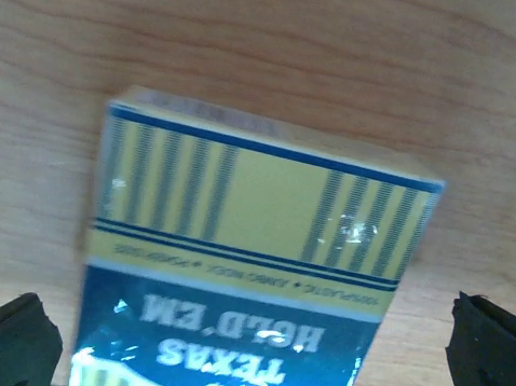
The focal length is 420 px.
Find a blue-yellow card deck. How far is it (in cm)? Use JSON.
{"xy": [252, 239], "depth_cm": 8.4}
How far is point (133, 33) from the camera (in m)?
0.089
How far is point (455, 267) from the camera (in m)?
0.111
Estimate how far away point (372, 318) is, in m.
0.092
